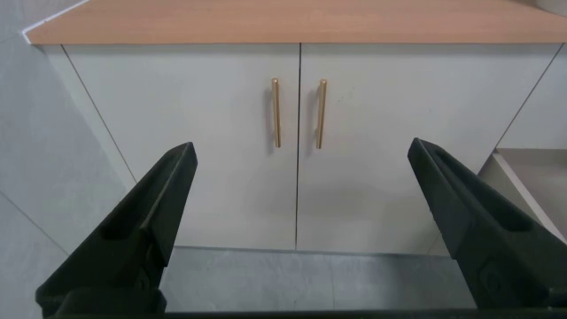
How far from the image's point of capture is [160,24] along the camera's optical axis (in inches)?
17.84

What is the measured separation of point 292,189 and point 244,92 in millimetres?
272

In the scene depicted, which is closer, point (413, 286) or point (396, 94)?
point (396, 94)

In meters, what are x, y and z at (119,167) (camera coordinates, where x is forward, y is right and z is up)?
(0.654, -0.371, -0.011)

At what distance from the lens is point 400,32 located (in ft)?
1.329

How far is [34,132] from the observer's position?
46.0 cm

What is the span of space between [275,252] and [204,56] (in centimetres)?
71.0

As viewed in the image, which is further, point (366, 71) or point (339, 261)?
point (339, 261)

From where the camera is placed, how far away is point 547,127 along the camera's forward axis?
1.709 feet

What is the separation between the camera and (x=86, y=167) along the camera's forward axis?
22.57 inches

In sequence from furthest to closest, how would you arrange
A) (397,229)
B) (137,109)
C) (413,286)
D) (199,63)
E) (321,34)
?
(413,286), (397,229), (137,109), (199,63), (321,34)

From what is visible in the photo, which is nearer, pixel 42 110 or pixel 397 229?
pixel 42 110

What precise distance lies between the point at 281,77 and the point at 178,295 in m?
0.757

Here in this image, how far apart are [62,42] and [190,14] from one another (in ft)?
0.658

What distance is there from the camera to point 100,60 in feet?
1.550

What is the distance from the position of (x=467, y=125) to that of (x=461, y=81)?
0.101 metres

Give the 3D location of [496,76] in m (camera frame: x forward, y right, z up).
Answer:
(0.454, 0.340, 0.135)

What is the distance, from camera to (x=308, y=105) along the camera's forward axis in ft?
1.676

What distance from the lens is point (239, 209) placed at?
0.747m

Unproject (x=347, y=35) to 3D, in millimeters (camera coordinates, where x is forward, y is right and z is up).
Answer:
(409, 93, 180)

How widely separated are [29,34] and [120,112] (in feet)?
0.544

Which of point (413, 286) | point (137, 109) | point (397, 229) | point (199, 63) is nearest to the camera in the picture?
point (199, 63)

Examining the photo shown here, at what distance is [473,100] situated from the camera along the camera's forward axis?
0.487 m
